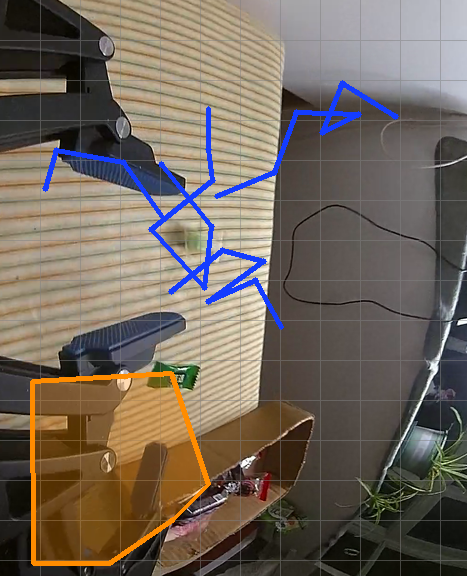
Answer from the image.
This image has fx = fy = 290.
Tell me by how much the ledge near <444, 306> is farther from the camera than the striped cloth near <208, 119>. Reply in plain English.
It's 22.0 cm farther away.
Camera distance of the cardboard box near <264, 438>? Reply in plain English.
Somewhere near 29.1 cm.
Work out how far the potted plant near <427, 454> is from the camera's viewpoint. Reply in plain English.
Roughly 51.4 cm.
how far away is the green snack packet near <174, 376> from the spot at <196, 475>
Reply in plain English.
10.3 cm or so.
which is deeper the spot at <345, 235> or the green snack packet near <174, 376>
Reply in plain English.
I think the spot at <345, 235>.
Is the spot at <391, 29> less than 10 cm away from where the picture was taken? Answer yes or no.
no
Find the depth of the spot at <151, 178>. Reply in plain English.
9.1 cm or so.
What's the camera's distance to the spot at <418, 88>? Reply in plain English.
Roughly 28.9 cm from the viewpoint.
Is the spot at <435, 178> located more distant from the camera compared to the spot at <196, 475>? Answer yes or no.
yes
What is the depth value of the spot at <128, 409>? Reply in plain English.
It's 22.0 cm away.
